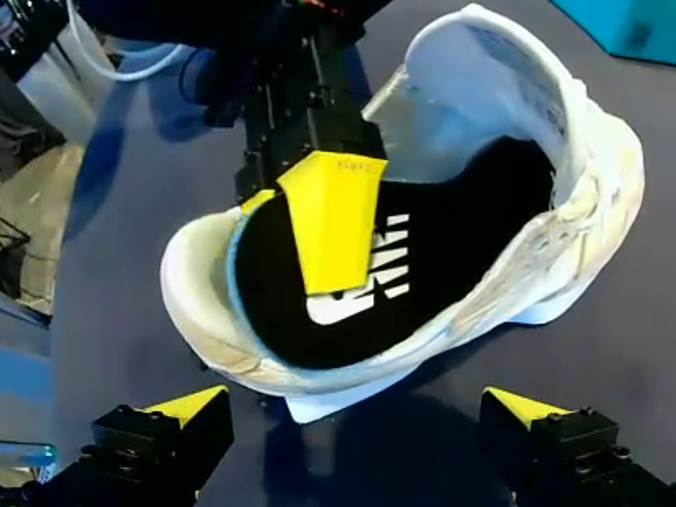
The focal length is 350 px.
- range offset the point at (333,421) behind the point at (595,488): 137 mm.
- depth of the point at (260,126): 119 mm.
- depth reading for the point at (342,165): 91 mm.
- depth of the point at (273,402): 187 mm.
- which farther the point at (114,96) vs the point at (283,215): The point at (114,96).
